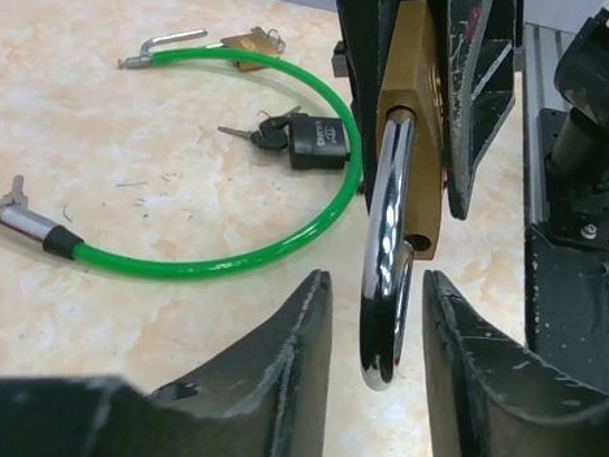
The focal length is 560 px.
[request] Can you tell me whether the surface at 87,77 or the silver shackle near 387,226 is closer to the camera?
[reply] silver shackle near 387,226
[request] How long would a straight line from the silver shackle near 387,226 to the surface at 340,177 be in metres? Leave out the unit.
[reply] 0.382
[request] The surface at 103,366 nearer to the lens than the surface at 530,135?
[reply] Yes
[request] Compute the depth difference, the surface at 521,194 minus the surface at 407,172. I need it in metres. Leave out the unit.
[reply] 0.368
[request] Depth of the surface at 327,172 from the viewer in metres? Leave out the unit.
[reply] 0.508
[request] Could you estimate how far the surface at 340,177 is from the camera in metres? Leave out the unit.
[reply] 0.503
